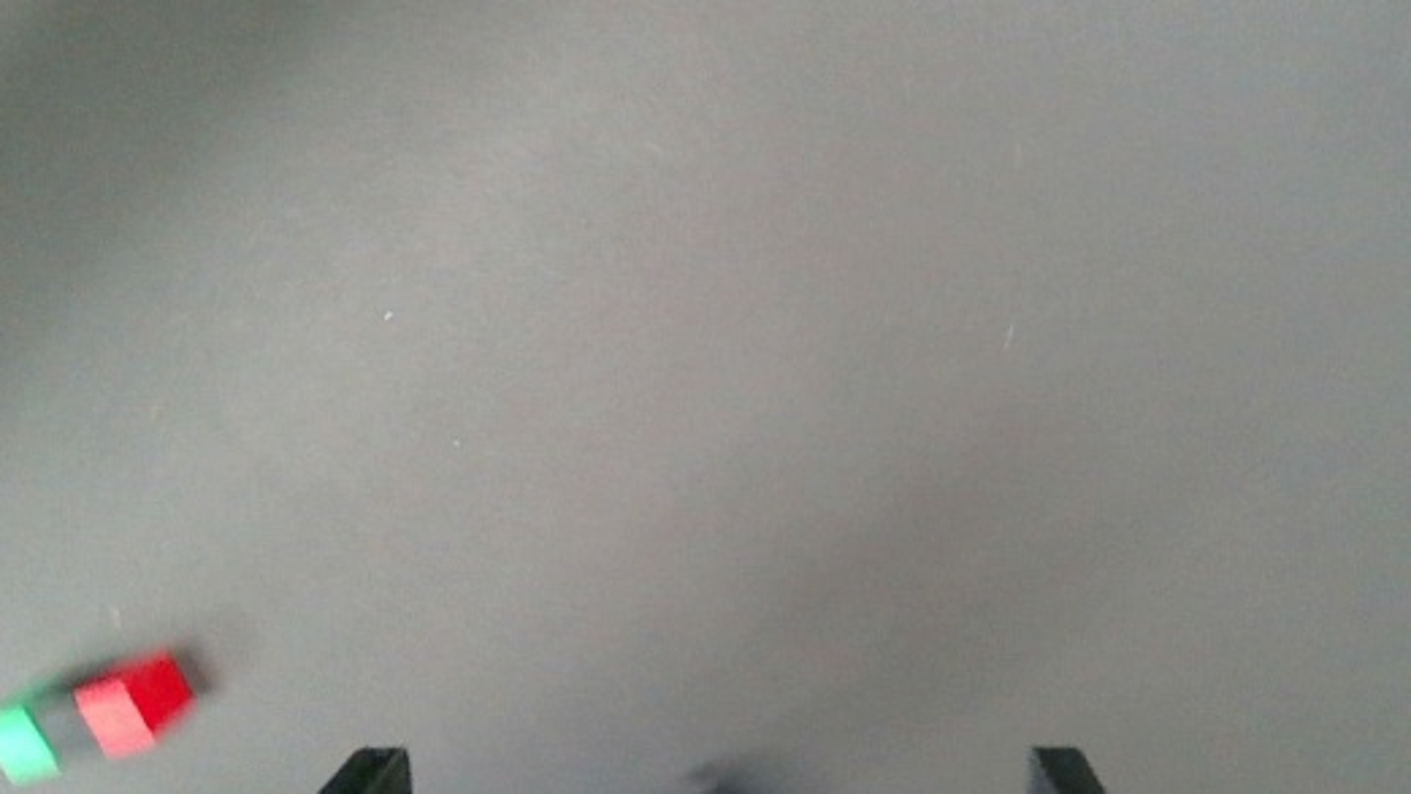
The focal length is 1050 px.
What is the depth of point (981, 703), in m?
0.530
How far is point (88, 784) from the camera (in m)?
0.624
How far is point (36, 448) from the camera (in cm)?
54.9
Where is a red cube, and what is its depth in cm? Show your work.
Position in the image: (134, 703)
Edge pixels: (90, 727), (185, 680)
Apparent size = √((185 − 90)² + (727 − 680)²) = 106 px
Real size ≈ 5.7 cm
Distance from the camera = focal length × real size ÷ apparent size = 1050 × 5.7 ÷ 106 = 56.5 cm
